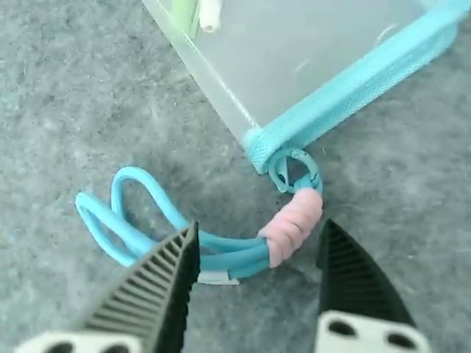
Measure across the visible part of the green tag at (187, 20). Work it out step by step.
Physical span ≈ 1.4 cm
Endpoints: (174, 20), (198, 20)
Apparent span = 198 - 174 = 24 px
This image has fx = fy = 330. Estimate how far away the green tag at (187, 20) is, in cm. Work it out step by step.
Distance from the camera = focal length * physical span / apparent span = 330 * 1.4 / 24 = 19.2 cm
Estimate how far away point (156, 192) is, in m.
0.154
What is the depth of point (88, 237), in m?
0.166
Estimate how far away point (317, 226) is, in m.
0.147
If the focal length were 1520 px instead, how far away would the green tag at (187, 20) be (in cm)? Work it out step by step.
Distance from the camera = focal length * physical span / apparent span = 1520 * 1.4 / 24 = 88.7 cm
